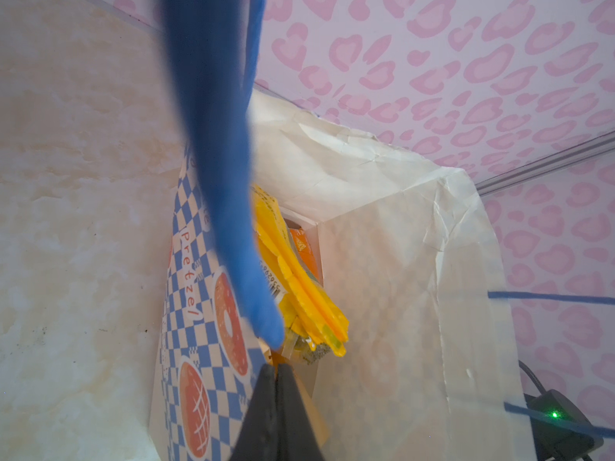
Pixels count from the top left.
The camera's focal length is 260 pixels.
Estimate, in the real 3D scene, the distance from the spot at pixel (100, 74) to the spot at pixel (528, 83). [mm]
Answer:
About 753 millimetres, straight-line.
Estimate, in the real 3D scene, the distance from the spot at pixel (47, 94) to the spot at pixel (514, 308). [mm]
Answer:
About 1081 millimetres, straight-line.
Estimate, in the real 3D scene, the distance from the spot at pixel (58, 263) to the spot at pixel (569, 279). [mm]
Answer:
About 1023 millimetres, straight-line.
farther from camera: the spot at pixel (47, 94) or the spot at pixel (569, 279)?
Answer:
It would be the spot at pixel (569, 279).
Compared with the spot at pixel (514, 308), is the spot at pixel (528, 83) farther from the camera? Reply YES or NO.
Answer:
NO
Range to the spot at pixel (100, 74) (mm)?
Answer:
It's about 329 millimetres away.
